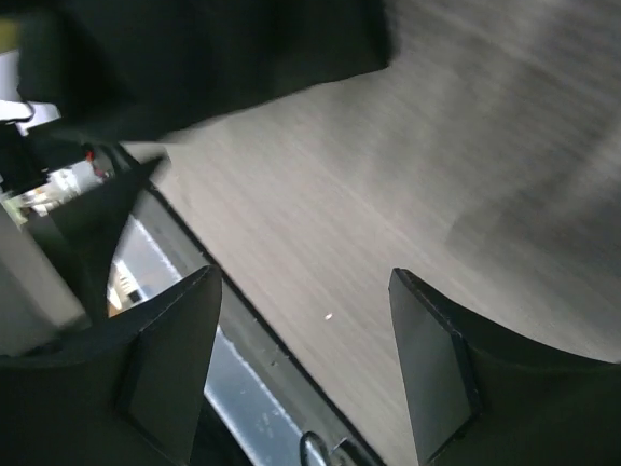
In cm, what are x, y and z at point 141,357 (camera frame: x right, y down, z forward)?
(-3.2, 2.4, 8.1)

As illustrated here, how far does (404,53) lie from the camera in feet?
0.43

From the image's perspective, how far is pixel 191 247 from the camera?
0.44 m

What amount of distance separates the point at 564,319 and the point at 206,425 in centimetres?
116.2

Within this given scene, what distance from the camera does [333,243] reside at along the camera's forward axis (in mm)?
220

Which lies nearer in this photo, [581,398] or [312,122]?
[581,398]

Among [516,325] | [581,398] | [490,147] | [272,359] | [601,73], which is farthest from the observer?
[272,359]

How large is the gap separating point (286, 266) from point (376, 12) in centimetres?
17.7

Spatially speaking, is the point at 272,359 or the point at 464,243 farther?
the point at 272,359

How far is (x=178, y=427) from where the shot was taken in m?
0.10

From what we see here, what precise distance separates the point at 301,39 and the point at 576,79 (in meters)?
0.08

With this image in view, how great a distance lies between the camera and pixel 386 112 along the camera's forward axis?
0.494 feet

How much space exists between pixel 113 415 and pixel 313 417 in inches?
13.63

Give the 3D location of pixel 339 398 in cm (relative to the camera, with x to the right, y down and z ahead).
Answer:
(2.1, 12.4, 31.8)

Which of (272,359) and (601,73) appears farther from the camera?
(272,359)

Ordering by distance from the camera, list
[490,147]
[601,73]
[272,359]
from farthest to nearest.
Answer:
[272,359] → [490,147] → [601,73]

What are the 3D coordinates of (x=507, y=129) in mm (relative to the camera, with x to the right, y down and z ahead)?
(56, -29, 119)

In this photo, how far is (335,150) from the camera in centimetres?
18.3

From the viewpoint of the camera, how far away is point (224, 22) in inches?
5.29

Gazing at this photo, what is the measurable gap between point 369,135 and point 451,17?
0.05 meters

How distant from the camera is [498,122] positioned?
0.394ft

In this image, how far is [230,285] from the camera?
402 millimetres

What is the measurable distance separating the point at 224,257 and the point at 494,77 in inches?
11.33
